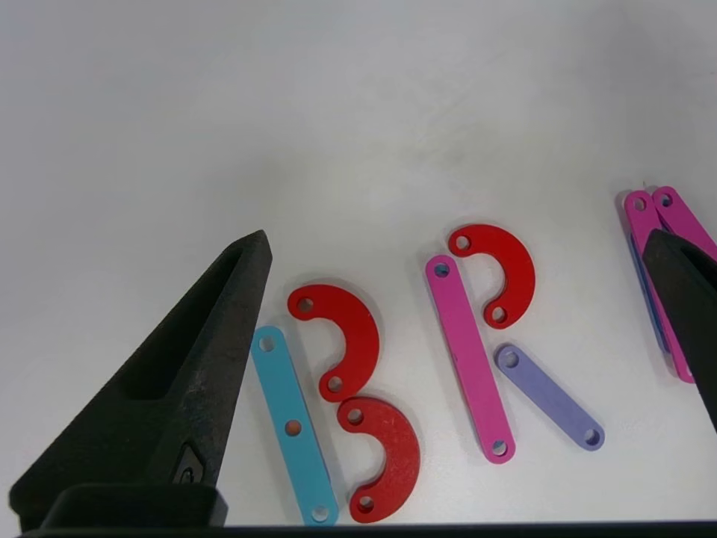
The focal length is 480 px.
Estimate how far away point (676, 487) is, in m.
0.310
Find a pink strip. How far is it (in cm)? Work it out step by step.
Pixel: (455, 316)
Edge pixels: (436, 256), (503, 463)
Size in pixels = √((503 - 436)² + (463 - 256)²) = 218 px
True size ≈ 13.2 cm
Depth = focal length × true size / size in pixels = 480 × 13.2 / 218 = 29.1 cm
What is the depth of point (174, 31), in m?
0.309
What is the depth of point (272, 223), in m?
0.299
